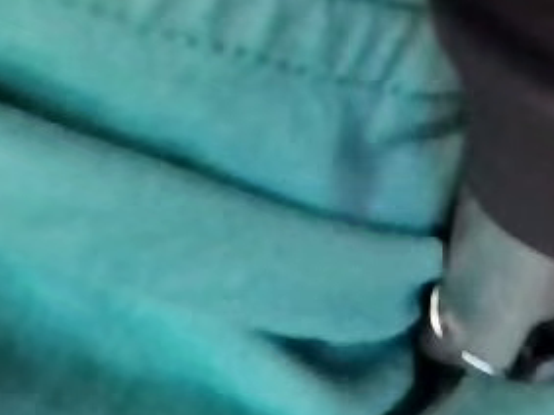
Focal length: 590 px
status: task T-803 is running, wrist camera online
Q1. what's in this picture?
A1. a blurry close-up of teal fabric with folds and a stitched seam, next to a dark and grey part with some shiny metal bits on the right.

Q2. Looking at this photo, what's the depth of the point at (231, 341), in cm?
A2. 8.4

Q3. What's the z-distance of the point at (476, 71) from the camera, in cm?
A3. 6.4

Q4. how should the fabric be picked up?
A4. pinch a fold gently

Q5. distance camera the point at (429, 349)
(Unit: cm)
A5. 9.0

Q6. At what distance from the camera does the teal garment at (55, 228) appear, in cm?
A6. 7.8

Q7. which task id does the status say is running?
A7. T-803

